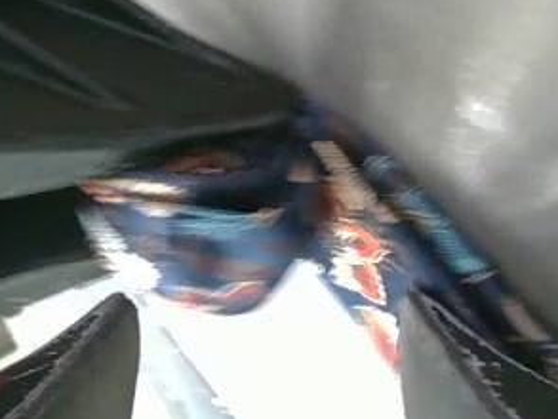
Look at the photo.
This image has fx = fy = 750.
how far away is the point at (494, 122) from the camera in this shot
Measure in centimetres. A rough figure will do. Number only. 12
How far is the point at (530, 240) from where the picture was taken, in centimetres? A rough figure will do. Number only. 12
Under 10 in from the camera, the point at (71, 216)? Yes.
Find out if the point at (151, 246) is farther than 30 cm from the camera No.
